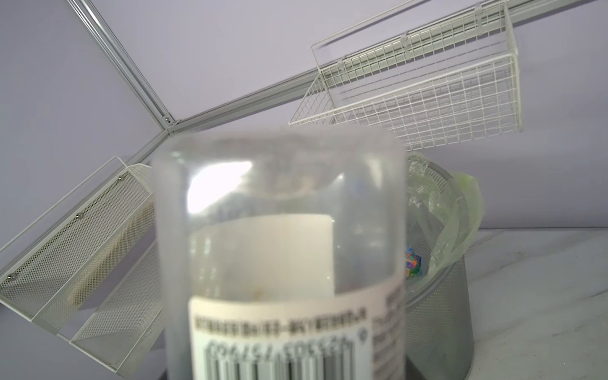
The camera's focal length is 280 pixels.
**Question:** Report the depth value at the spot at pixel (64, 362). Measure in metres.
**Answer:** It's about 0.538 m away.

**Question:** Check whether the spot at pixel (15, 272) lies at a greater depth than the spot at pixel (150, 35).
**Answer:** No.

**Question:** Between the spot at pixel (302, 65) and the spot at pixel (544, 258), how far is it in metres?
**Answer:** They're about 0.531 m apart.

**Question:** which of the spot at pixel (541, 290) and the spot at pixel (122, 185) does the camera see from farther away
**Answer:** I'd go with the spot at pixel (122, 185).

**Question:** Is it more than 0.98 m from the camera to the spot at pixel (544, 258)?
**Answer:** No.

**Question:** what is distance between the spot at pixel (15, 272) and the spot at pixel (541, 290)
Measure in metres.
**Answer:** Just about 0.900 m.

